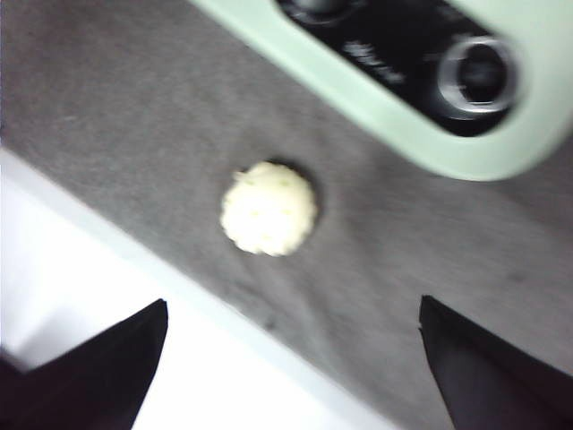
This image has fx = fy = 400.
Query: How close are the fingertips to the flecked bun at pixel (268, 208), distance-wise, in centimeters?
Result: Approximately 11.5 cm
